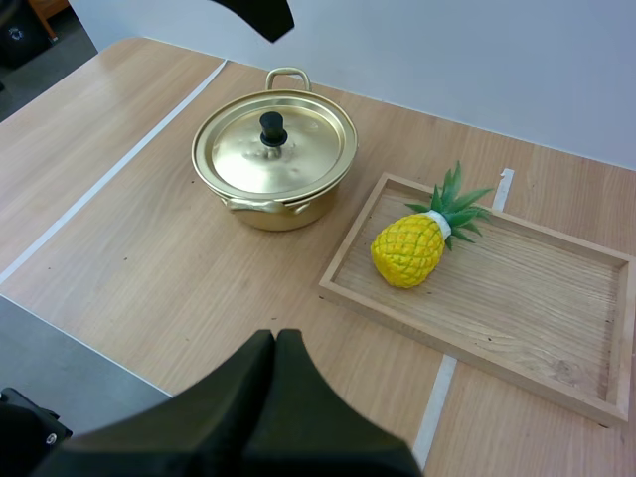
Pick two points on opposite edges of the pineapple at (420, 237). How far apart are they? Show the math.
Real size: about 13.0 cm
Edge pixels: (379, 272), (481, 189)
Apparent size = sqrt((481 - 379)^2 + (272 - 189)^2) = 132 px
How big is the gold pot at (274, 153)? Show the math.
Real size: about 16.7 cm
Edge pixels: (234, 100), (328, 209)
Apparent size = sqrt((328 - 234)^2 + (209 - 100)^2) = 144 px
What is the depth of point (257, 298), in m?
0.381
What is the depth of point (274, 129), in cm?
37.5
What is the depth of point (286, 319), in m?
0.368
